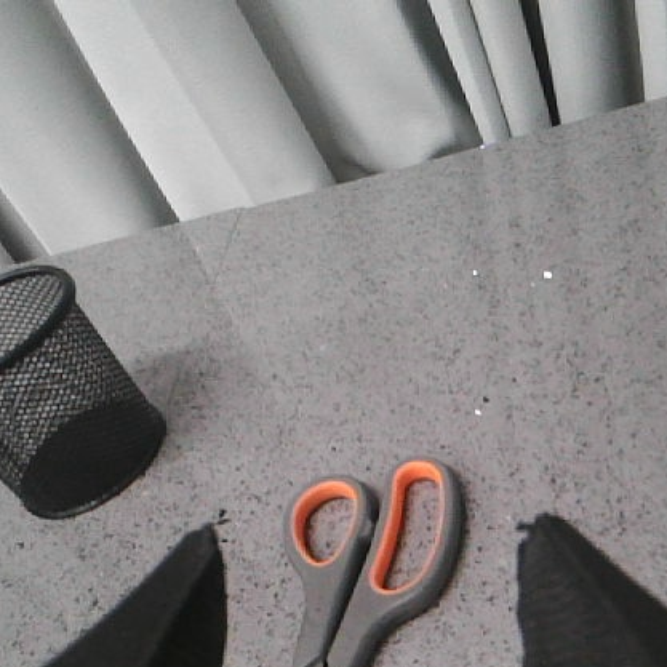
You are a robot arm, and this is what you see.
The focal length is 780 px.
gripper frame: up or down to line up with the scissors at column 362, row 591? down
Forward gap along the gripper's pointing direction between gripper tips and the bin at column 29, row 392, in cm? 22.6
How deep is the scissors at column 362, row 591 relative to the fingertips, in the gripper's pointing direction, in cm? 14.8
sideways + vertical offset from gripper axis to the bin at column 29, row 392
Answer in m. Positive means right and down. (-0.151, 0.062)
